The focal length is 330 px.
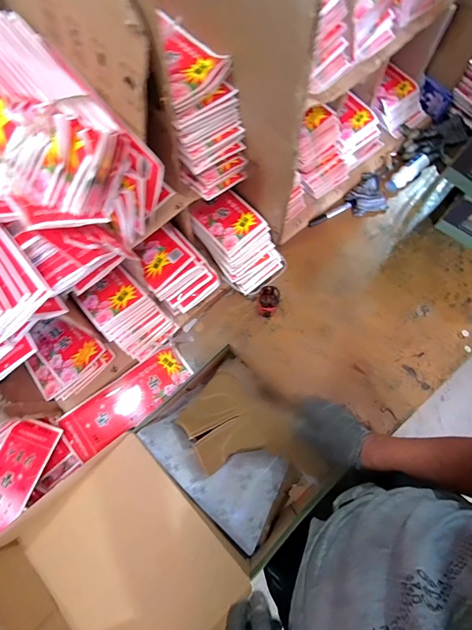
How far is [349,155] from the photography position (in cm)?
89.9

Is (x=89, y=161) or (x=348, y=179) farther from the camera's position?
(x=348, y=179)

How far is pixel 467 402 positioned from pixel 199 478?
1363 millimetres

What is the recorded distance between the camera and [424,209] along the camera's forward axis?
0.897m

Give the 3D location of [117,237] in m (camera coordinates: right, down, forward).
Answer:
(-0.207, -0.136, 0.579)

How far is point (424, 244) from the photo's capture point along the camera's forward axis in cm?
87.0

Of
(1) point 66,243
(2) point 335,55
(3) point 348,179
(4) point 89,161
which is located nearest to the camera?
(4) point 89,161

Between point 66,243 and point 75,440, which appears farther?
point 75,440

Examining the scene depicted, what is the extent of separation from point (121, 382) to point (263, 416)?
1.095 ft

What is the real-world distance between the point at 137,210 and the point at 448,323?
2.470ft

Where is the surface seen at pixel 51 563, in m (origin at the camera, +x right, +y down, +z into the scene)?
(-0.310, 0.416, 0.572)

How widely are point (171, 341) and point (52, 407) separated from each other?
0.289 m

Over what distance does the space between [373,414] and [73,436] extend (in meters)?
0.664

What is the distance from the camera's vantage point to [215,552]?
1.935 feet

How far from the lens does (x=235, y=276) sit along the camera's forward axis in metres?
0.791

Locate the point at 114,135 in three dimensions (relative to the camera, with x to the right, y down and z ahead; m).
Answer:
(-0.153, -0.227, 0.415)

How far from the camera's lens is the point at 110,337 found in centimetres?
72.8

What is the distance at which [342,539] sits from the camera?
0.413 m

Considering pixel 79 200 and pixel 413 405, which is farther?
pixel 413 405

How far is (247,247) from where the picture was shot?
76.9 centimetres

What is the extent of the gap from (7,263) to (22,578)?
19.58 inches

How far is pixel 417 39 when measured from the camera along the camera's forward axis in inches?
32.68

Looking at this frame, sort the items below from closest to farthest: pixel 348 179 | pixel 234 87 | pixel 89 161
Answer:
pixel 89 161, pixel 234 87, pixel 348 179
